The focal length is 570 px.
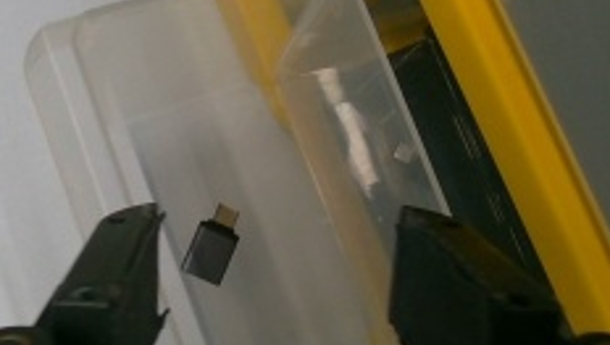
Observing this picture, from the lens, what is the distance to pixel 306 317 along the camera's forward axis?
0.225 meters

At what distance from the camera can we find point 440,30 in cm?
13.6

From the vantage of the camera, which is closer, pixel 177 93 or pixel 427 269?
pixel 427 269

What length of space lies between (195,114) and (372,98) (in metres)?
0.096

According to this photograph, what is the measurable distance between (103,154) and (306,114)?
0.104 meters

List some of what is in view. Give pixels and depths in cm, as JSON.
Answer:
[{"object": "drawer", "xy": [243, 88], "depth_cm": 23.7}, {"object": "small dark adapter", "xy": [214, 248], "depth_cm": 18.8}]

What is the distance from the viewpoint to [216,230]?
0.621 feet

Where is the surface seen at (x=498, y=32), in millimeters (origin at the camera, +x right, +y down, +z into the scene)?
(40, -29, 130)

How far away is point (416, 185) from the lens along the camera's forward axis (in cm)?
14.8

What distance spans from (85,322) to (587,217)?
0.104 metres

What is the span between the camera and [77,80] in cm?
11.5

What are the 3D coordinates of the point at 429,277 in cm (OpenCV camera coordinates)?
(1.9, 1.6, 9.1)

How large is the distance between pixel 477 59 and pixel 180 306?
0.456ft

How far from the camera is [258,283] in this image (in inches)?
8.73

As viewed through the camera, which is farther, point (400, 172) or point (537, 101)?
point (400, 172)

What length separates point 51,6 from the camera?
0.221m

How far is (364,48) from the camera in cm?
14.8

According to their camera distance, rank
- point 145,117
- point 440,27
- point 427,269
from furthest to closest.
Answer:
1. point 145,117
2. point 440,27
3. point 427,269
